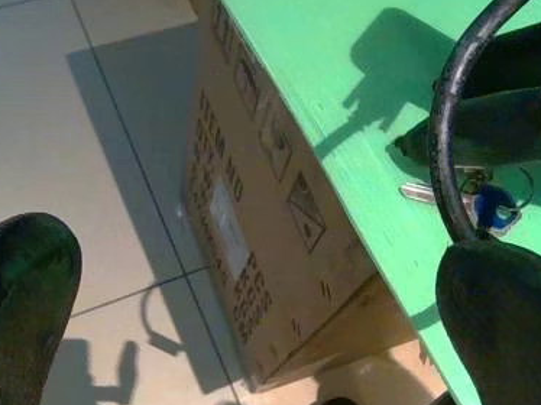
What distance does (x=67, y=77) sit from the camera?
2.897 ft

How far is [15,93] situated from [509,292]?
89.4cm

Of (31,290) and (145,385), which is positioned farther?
(145,385)

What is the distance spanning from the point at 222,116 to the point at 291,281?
0.524ft

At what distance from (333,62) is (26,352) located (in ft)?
0.755

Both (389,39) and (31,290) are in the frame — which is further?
(389,39)

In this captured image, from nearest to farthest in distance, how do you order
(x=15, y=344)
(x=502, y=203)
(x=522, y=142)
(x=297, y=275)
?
(x=15, y=344) < (x=522, y=142) < (x=502, y=203) < (x=297, y=275)

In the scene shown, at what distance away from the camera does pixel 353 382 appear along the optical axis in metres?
0.808

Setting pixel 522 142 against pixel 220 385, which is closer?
pixel 522 142

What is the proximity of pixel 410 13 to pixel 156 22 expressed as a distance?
0.732m

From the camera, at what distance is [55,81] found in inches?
34.47

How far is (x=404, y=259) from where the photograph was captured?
24.1 centimetres

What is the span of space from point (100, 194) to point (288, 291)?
433 mm

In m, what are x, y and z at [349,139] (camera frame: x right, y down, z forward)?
(0.034, -0.027, 0.263)

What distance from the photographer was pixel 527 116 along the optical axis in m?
0.204

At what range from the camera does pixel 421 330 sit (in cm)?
23.1

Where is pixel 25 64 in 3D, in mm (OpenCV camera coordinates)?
(-381, -214, 874)

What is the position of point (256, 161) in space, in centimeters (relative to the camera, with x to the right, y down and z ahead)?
(-1.2, -3.2, 46.7)

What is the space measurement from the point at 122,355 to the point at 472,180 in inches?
23.83

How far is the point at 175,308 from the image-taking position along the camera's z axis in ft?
2.606

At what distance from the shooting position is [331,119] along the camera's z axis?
266mm

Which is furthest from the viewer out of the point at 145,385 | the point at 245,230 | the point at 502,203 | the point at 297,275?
the point at 145,385

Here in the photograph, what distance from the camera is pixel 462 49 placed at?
161 mm
